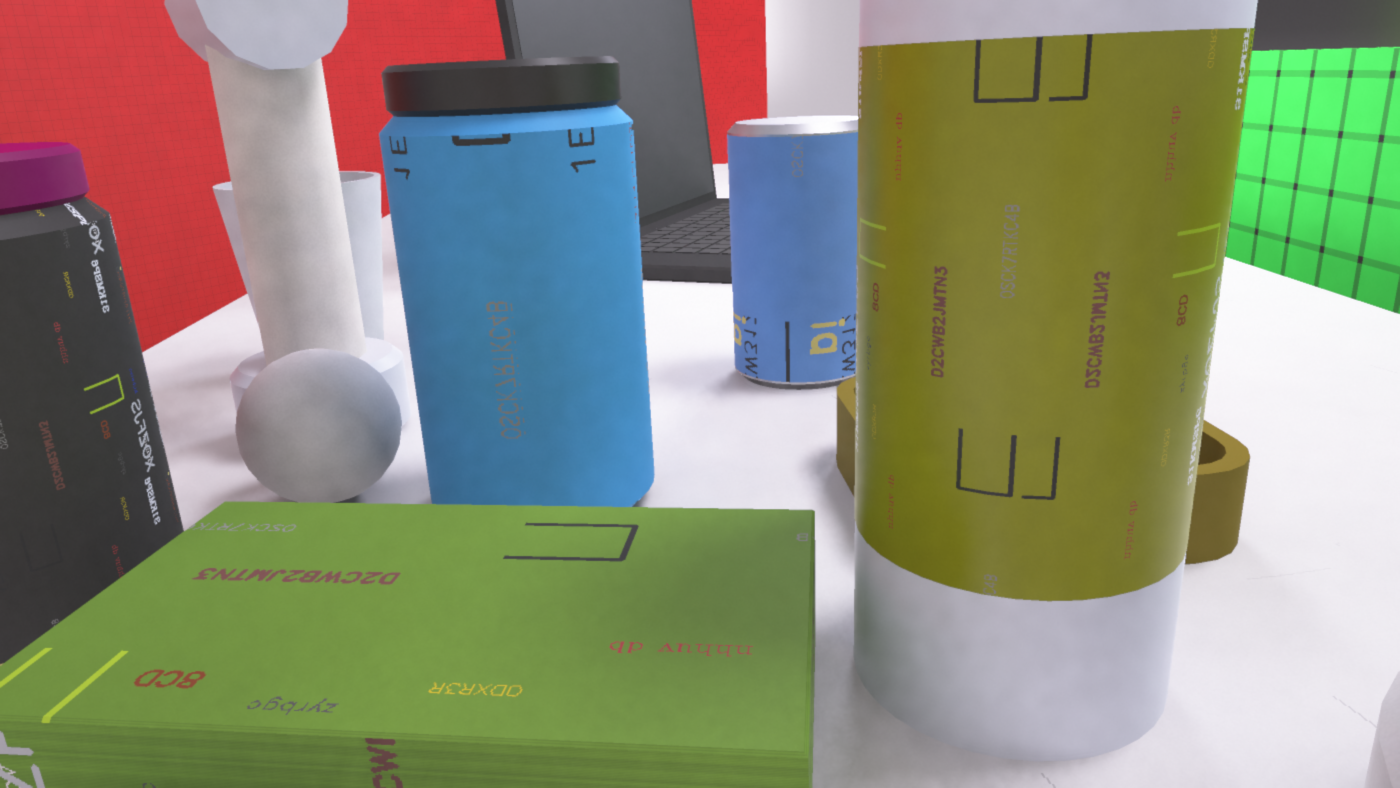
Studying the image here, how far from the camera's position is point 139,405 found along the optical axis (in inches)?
11.15

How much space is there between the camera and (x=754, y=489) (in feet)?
1.173

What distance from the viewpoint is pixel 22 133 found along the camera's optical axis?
7.968 feet

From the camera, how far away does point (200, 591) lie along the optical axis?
229 mm

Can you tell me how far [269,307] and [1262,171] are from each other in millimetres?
730

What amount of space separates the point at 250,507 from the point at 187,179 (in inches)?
114.63

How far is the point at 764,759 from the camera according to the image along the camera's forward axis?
0.549 ft

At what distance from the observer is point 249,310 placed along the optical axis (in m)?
0.679

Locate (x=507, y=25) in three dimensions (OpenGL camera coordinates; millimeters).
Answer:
(-136, 261, -692)

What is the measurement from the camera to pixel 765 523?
0.821ft

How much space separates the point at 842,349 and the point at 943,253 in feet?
0.885

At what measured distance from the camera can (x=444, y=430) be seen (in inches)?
12.46

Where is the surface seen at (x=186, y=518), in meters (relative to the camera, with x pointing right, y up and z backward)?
(-0.186, -0.045, -0.354)

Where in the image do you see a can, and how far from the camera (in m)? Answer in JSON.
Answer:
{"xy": [794, 249], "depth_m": 0.438}

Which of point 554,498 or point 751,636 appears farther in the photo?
point 554,498

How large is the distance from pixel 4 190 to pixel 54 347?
0.132ft

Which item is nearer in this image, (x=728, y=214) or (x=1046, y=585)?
(x=1046, y=585)

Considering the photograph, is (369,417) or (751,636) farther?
(369,417)
